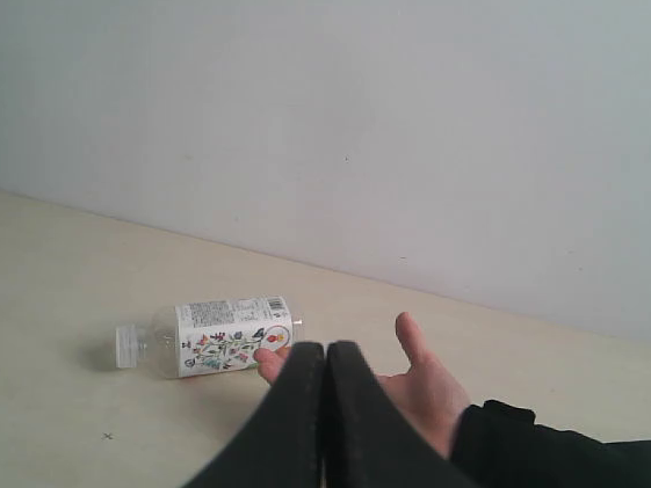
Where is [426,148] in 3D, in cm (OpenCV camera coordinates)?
(12.3, -11.6, 69.6)

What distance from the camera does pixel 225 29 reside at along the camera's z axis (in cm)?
70.8

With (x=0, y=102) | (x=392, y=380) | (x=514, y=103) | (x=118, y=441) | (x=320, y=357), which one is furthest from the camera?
(x=0, y=102)

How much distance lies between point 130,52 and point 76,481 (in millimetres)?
543

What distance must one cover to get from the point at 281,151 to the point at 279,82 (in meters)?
0.090

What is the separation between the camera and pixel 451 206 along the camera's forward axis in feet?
2.357

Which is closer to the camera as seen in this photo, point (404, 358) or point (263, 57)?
point (404, 358)

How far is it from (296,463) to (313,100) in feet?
2.203

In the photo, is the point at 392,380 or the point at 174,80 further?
the point at 174,80

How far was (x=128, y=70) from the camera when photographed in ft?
2.544

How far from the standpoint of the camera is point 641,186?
64.1 centimetres

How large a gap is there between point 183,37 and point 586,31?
0.475 m

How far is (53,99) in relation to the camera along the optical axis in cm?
83.3

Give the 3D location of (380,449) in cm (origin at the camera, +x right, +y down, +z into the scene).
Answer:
(0.7, 2.7, 7.8)

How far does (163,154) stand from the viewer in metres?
0.817

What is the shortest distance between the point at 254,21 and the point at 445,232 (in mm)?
355

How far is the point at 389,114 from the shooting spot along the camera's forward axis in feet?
2.268

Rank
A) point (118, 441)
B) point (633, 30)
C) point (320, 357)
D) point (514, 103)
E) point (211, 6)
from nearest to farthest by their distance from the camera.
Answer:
point (320, 357), point (118, 441), point (633, 30), point (514, 103), point (211, 6)

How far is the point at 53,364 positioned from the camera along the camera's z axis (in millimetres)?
575

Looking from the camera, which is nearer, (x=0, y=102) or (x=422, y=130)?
(x=422, y=130)

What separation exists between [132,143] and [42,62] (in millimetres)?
170

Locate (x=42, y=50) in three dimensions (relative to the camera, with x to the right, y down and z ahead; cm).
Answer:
(-40.0, -27.4, 80.3)

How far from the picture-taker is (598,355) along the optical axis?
688mm
